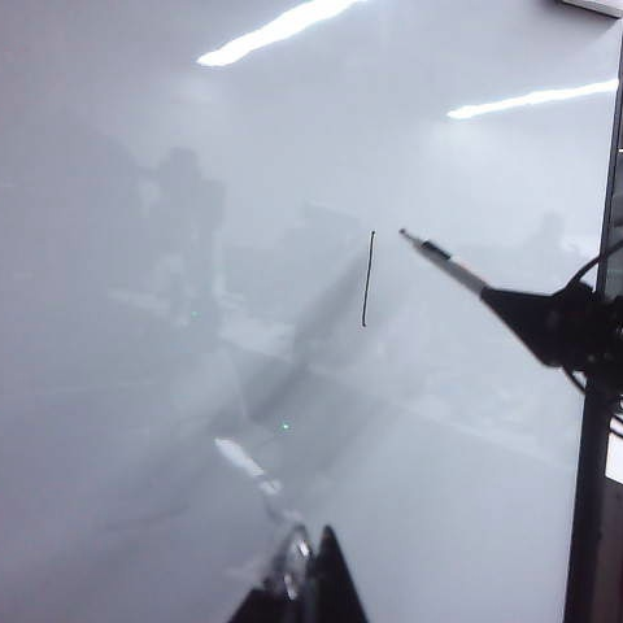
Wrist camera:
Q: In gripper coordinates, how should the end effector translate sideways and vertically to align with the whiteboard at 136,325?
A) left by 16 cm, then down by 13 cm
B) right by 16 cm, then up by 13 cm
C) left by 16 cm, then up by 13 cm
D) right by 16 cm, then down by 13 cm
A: A
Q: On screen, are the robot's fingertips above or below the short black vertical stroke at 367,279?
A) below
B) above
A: A
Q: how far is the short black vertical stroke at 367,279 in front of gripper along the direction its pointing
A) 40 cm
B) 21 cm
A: A
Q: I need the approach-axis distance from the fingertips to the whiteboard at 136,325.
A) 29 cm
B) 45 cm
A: A
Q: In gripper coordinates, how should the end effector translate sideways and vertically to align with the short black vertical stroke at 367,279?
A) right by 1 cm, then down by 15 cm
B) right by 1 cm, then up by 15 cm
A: A
